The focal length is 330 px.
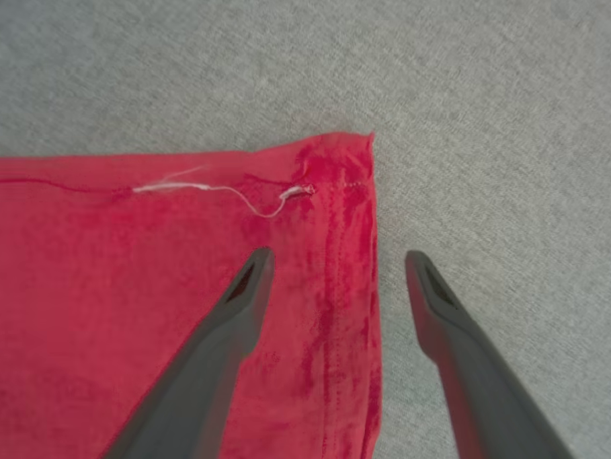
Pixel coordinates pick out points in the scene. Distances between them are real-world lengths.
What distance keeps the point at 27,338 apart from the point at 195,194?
0.290 ft

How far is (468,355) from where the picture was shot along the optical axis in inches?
2.66

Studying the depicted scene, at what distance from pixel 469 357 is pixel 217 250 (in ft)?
0.32

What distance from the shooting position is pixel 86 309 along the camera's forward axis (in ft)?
0.44

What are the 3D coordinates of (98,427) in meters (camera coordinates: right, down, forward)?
(-0.085, 0.081, 0.137)

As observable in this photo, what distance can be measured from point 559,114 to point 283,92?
121 millimetres

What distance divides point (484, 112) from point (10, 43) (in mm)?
187

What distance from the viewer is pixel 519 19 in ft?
0.44

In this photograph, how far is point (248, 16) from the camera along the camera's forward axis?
0.12 metres

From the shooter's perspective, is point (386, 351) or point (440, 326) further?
point (386, 351)

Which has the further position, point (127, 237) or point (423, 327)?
point (127, 237)

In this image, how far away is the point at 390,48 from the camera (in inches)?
5.09

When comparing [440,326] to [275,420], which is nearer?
[440,326]

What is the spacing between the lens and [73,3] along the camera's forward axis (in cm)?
12.2

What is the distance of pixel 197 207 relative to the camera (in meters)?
0.13

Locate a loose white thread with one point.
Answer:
(196, 186)

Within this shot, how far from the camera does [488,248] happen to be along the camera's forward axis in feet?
0.45

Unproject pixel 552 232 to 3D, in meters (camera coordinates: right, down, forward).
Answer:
(0.111, 0.001, 0.140)
